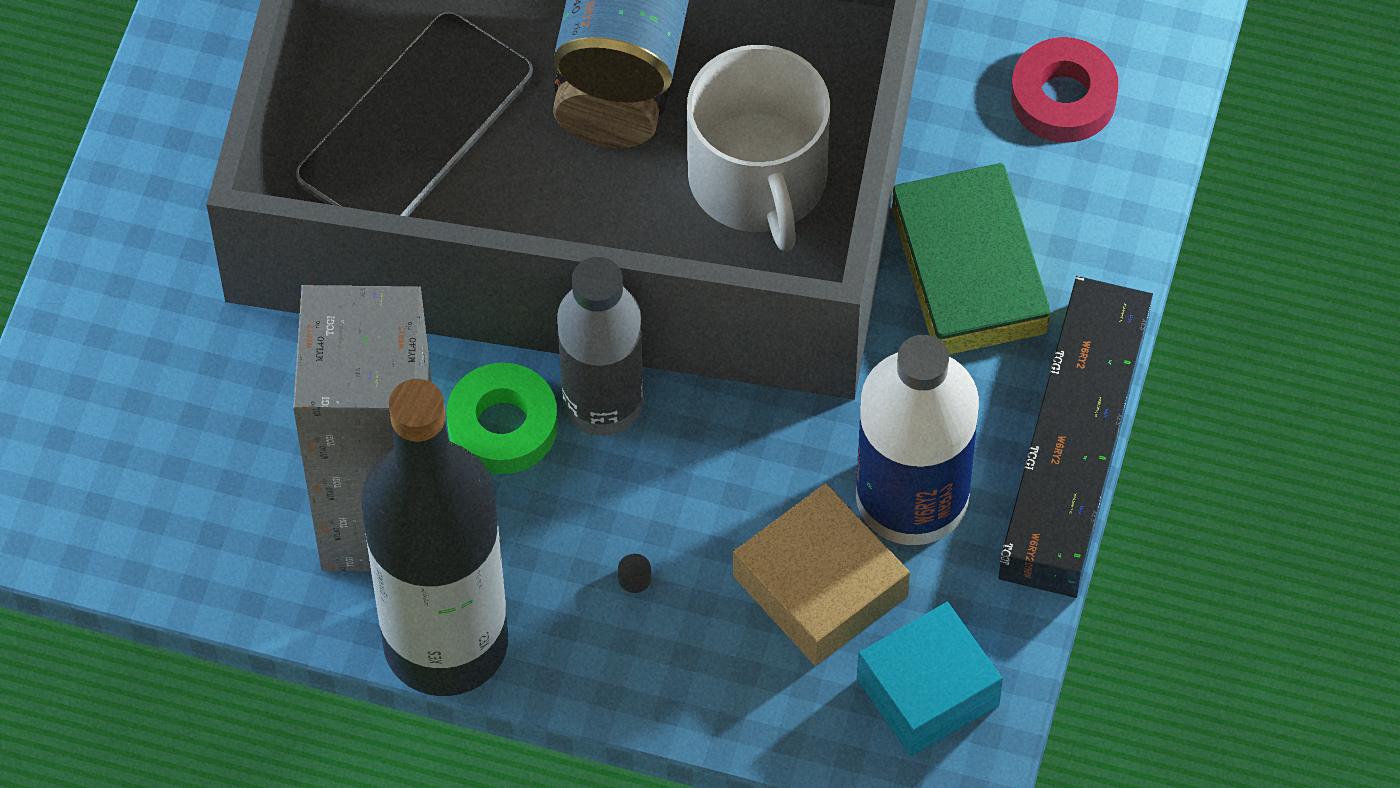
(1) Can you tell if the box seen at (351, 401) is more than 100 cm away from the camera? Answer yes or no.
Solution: yes
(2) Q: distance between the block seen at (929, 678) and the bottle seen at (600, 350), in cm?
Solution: around 28 cm
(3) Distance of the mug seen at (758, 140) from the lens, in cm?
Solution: around 294 cm
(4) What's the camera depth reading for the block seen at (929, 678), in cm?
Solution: around 272 cm
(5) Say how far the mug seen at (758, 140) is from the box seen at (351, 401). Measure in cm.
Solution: around 43 cm
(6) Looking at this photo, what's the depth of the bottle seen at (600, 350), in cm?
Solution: around 275 cm
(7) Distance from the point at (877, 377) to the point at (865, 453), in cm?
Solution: around 6 cm
